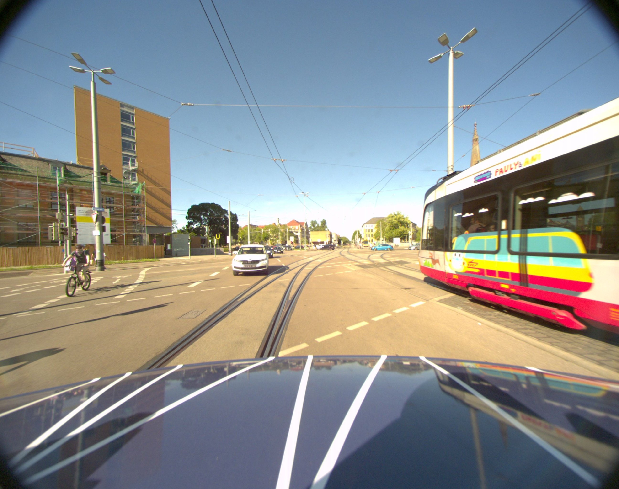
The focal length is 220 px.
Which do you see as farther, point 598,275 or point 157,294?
point 157,294

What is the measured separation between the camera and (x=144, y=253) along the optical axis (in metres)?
31.6

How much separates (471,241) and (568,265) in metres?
1.88

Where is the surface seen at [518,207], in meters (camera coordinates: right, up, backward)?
(3.79, 0.72, -3.96)

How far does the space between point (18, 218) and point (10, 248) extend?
7.07 m

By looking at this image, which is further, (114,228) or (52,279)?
(114,228)

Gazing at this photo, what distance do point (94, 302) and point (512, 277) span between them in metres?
11.5

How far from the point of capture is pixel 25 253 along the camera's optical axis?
907 inches

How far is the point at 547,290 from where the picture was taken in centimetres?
348

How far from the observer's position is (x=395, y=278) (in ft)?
32.9

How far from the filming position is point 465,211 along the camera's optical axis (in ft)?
17.6

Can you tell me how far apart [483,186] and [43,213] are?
146ft

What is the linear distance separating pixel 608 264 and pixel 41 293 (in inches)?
645

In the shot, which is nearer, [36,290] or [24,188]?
[36,290]

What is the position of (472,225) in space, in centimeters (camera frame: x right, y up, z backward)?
(408, 53, -550)

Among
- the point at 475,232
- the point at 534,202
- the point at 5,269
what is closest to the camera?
the point at 534,202

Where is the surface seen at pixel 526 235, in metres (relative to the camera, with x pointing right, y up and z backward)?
(3.77, 0.21, -3.79)

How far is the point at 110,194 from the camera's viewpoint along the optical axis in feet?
104

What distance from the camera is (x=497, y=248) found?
4336 millimetres

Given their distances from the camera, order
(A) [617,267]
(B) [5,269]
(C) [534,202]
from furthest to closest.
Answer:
(B) [5,269] → (C) [534,202] → (A) [617,267]

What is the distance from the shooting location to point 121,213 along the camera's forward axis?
32.5 metres

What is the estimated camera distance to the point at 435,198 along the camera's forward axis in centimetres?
652

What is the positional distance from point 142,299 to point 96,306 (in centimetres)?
113
